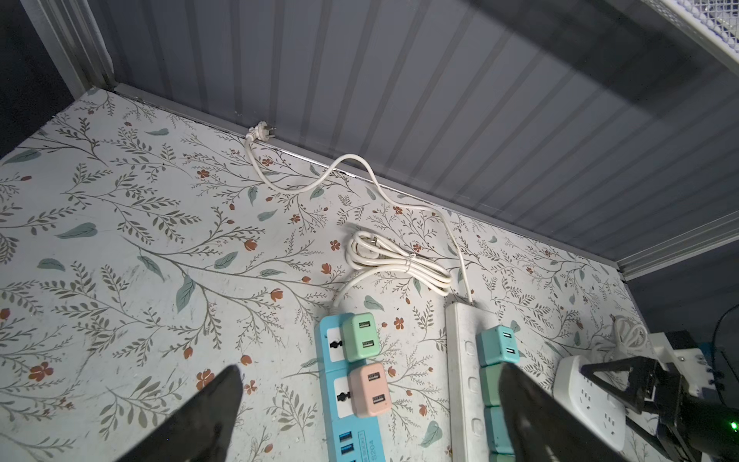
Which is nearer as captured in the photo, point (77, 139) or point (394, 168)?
point (77, 139)

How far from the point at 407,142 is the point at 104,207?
0.441 m

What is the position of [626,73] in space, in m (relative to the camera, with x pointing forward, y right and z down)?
(0.360, 0.356, -0.205)

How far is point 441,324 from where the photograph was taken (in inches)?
15.62

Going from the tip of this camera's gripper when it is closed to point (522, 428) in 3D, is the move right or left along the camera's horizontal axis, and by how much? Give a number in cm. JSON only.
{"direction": "right", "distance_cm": 4.8}

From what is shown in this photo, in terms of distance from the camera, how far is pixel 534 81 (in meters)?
0.378

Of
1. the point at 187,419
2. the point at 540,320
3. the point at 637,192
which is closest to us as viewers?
the point at 187,419

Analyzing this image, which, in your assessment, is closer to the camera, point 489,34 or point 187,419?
point 187,419

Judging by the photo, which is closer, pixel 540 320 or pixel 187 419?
pixel 187 419

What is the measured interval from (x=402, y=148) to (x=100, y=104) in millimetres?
464

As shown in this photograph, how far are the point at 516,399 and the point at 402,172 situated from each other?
48.1cm

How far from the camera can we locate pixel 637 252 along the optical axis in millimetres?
671

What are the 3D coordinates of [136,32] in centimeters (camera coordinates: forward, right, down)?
(37.3, -33.7, -26.7)

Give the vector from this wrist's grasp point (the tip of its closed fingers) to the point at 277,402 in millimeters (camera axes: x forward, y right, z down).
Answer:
(184, -98, 121)

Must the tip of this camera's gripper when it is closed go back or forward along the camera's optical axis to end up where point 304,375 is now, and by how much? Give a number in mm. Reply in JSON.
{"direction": "forward", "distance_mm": 205}

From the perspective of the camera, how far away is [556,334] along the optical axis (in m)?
0.469

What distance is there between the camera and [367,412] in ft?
0.787

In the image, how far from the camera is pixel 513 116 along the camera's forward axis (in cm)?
42.2

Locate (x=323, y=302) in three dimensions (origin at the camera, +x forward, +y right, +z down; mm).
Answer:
(347, -63, 90)

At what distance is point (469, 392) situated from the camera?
0.327m

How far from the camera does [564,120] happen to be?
419 millimetres

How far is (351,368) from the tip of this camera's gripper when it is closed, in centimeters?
21.7

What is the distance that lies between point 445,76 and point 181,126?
1.351 feet

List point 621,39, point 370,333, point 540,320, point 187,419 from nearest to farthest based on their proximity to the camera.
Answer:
point 187,419, point 370,333, point 621,39, point 540,320

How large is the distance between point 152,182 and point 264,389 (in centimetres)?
28.9

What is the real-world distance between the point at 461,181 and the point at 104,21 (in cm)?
61.9

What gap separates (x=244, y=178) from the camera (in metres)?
0.398
